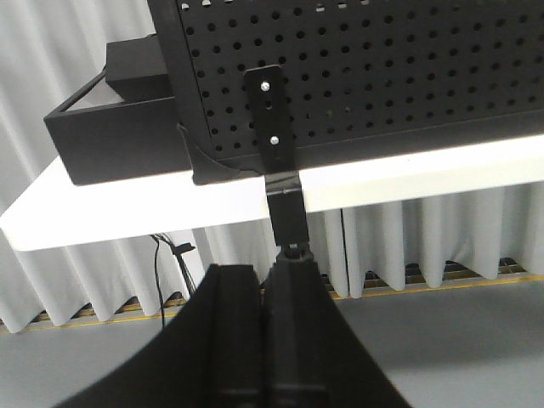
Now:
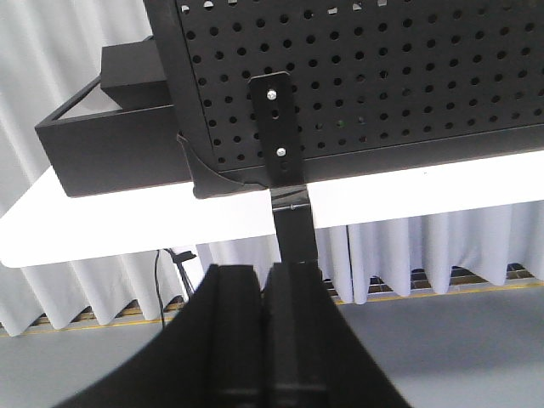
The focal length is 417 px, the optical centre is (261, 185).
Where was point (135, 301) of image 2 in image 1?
[135, 297]
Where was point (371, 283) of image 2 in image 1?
[367, 278]
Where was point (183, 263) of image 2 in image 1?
[182, 255]
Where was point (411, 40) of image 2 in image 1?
[392, 35]
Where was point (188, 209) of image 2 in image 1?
[187, 195]
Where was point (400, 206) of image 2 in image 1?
[385, 190]
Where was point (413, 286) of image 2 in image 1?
[408, 281]
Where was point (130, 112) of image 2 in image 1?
[133, 104]
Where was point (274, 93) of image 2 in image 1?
[267, 84]
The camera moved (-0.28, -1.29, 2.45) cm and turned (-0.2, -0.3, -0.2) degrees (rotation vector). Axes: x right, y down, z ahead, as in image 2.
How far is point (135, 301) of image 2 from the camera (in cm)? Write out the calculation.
In image 1: (135, 297)
Lens distortion: small
Without the rotation = (135, 297) rotated by (0.2, 0.3, 0.2) degrees = (137, 295)
Disparity in y = 295 − 301 = -6 px, too small to triangulate
Estimated depth ≈ 146.5 cm
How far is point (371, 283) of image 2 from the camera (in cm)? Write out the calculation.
In image 1: (367, 278)
Lens distortion: small
Without the rotation = (367, 278) rotated by (0.2, 0.3, 0.2) degrees = (369, 277)
Disparity in y = 277 − 283 = -6 px, too small to triangulate
Estimated depth ≈ 135.9 cm
